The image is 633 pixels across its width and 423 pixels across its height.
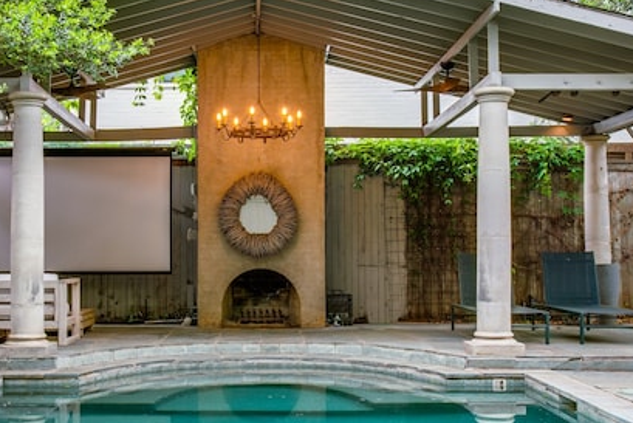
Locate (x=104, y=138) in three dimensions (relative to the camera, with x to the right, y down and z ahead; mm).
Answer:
(-2845, -977, 9767)

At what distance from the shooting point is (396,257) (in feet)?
33.6

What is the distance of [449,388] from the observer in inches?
247

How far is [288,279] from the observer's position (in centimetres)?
927

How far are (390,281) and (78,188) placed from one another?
14.5 ft

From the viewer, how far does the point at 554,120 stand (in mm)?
9980

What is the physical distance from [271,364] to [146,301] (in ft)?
11.4

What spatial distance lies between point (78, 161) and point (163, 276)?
1.94 m

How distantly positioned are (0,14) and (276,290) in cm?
522

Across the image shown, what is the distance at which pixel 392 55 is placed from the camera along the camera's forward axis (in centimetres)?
935

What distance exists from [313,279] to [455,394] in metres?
3.38

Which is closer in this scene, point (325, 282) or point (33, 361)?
point (33, 361)

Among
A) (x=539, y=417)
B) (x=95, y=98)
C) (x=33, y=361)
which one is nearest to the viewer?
(x=539, y=417)

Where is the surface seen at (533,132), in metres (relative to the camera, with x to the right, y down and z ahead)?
(2.91, -1.06, 10.23)

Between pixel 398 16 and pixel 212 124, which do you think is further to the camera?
pixel 212 124

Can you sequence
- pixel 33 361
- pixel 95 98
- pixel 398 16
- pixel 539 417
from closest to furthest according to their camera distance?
pixel 539 417
pixel 33 361
pixel 398 16
pixel 95 98

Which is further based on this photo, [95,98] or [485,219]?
[95,98]

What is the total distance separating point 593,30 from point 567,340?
3.22m

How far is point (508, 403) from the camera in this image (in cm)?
582

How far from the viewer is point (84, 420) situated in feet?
16.7

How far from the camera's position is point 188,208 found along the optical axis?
10243 millimetres

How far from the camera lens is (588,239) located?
9.92 metres

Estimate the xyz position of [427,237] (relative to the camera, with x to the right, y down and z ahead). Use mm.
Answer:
(1529, 366, 10302)
